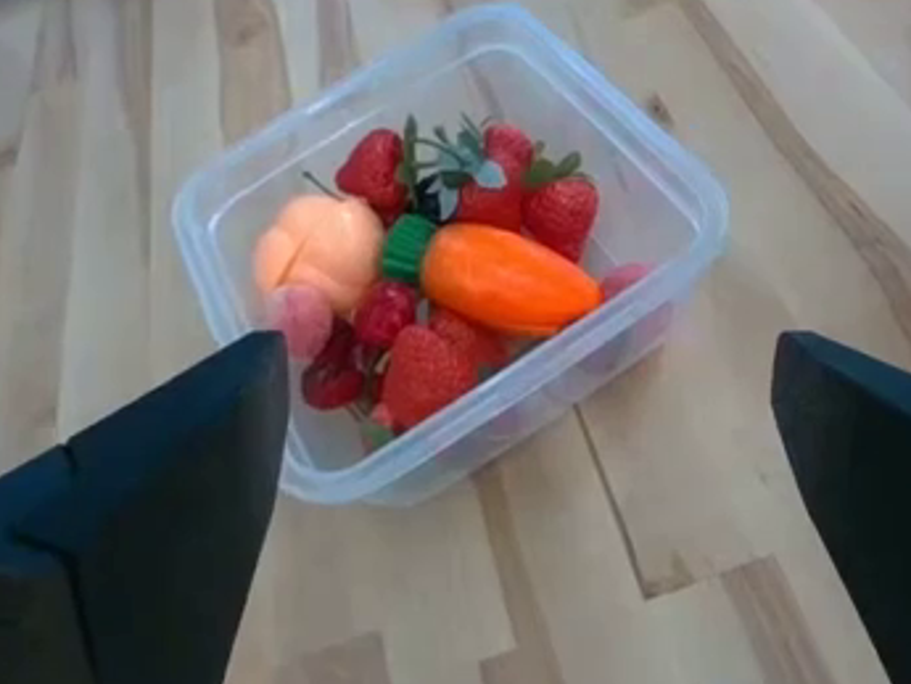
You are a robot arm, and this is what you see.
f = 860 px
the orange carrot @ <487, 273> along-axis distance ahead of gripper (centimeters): 19.8
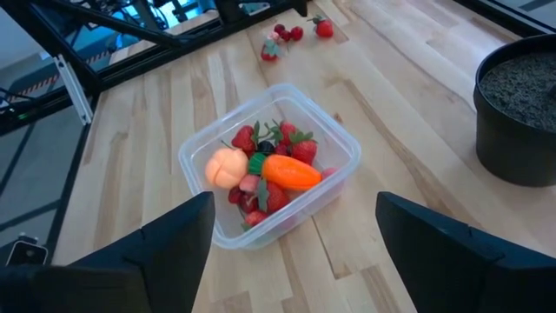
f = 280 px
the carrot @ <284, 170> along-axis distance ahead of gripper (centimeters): 19.8
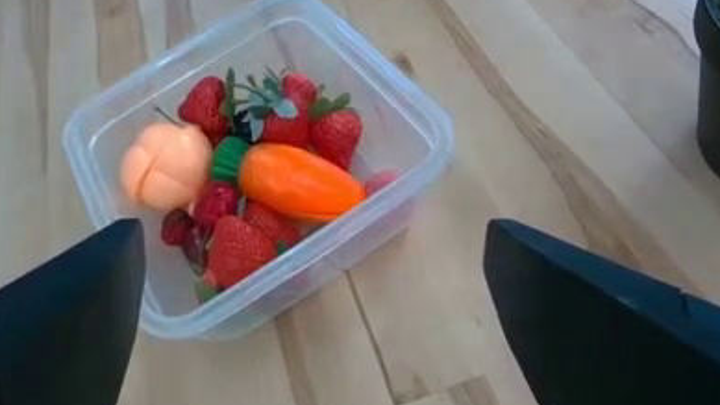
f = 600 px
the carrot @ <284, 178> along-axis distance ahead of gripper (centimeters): 19.8
